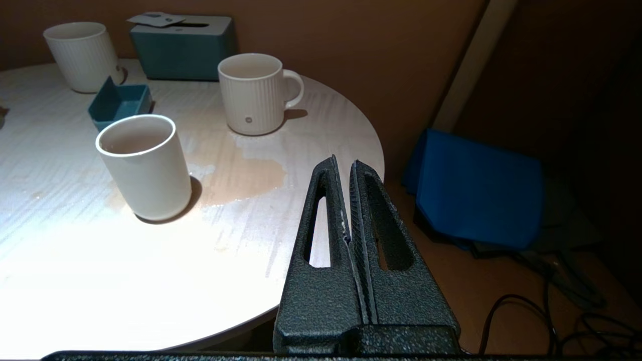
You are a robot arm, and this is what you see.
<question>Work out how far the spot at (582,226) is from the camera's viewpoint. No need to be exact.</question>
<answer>72 centimetres.</answer>
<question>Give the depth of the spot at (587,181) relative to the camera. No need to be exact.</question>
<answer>73 centimetres.</answer>
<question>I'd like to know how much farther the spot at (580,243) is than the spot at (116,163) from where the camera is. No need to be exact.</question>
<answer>39 centimetres.</answer>
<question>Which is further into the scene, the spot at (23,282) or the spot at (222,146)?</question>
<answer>The spot at (222,146).</answer>
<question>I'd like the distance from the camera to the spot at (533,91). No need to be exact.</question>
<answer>71 centimetres.</answer>
